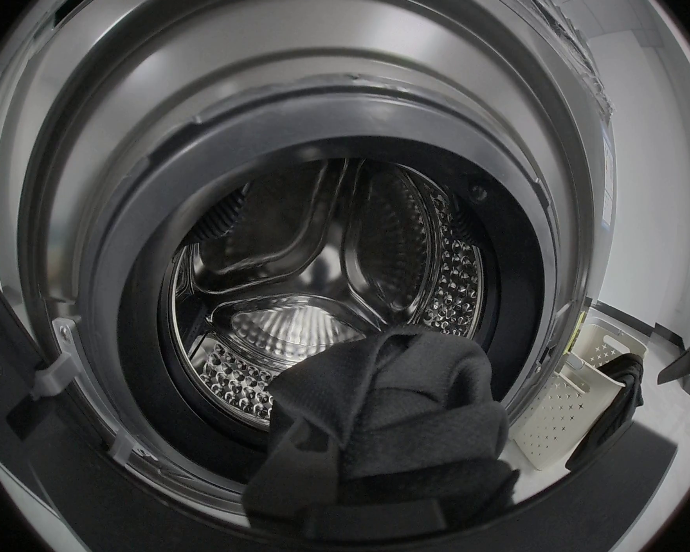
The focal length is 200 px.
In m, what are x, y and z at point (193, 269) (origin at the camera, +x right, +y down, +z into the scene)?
(-0.289, -0.010, 0.333)

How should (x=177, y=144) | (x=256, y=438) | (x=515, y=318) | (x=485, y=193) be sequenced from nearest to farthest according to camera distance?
1. (x=177, y=144)
2. (x=485, y=193)
3. (x=515, y=318)
4. (x=256, y=438)

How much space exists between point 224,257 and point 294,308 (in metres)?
0.17

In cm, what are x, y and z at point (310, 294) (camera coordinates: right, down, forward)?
(-6.5, 3.6, 38.3)

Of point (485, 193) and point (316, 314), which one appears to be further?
point (316, 314)

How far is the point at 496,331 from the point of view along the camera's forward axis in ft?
0.56

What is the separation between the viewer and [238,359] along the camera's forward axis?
0.36 m

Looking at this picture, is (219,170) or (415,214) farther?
(415,214)

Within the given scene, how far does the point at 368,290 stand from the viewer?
0.41 meters

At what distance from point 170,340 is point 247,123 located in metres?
0.16

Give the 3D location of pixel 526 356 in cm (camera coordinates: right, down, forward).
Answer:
(15.7, 7.2, 13.1)

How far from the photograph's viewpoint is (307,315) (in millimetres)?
406

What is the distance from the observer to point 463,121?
61 millimetres

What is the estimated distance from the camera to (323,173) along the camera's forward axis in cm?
33.4

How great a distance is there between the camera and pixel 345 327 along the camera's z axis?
1.407 feet

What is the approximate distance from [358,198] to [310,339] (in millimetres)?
296

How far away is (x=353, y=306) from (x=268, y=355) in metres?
0.21

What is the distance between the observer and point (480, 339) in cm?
19.5

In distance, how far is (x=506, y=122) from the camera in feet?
0.23

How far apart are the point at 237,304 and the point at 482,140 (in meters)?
0.43

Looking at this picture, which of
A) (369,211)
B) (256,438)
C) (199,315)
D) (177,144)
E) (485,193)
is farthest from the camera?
(369,211)

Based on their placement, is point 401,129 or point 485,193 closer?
point 401,129

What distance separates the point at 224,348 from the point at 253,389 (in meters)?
0.10
